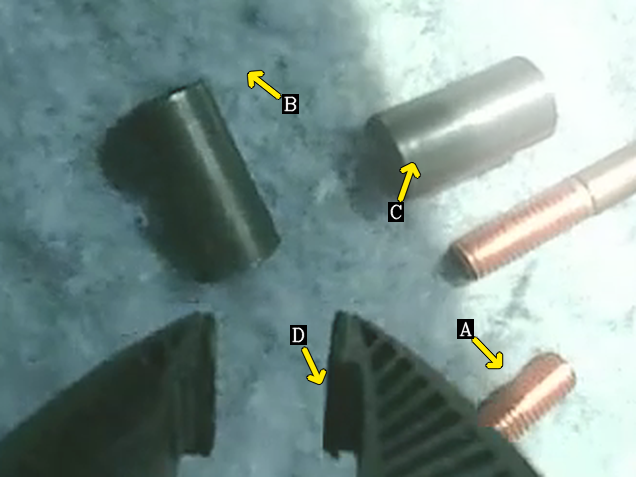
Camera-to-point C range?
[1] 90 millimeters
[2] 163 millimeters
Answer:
2
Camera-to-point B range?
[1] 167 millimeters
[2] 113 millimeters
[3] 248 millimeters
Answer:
1
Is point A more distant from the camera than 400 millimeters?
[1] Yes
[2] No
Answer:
2
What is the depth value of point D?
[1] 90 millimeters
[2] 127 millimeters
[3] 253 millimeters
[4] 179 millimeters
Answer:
4
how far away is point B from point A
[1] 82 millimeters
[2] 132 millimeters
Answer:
1
